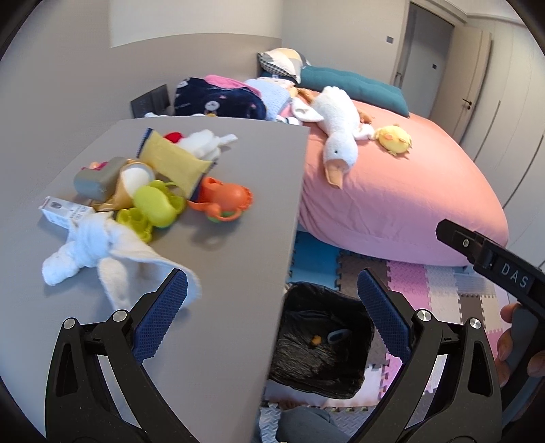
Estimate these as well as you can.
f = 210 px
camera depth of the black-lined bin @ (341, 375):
580 millimeters
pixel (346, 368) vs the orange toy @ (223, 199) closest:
the orange toy @ (223, 199)
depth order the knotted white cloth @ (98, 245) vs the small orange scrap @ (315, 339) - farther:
the small orange scrap
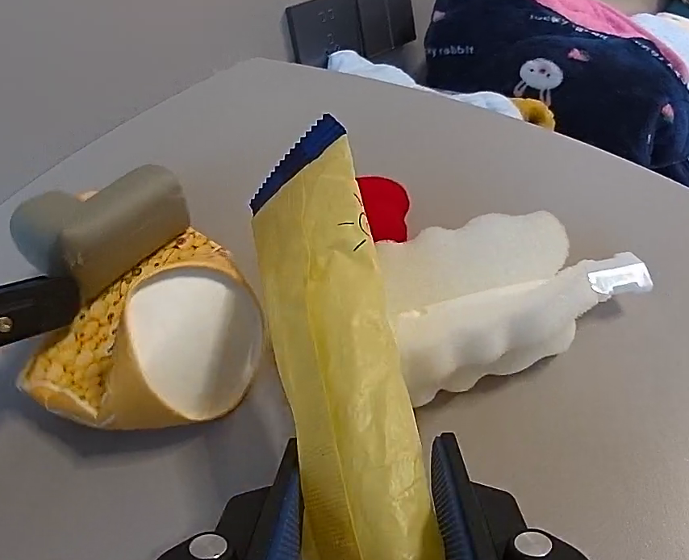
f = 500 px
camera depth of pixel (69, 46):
318 millimeters
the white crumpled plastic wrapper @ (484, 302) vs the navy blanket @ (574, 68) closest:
the white crumpled plastic wrapper
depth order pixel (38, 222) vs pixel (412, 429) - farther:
pixel (38, 222)
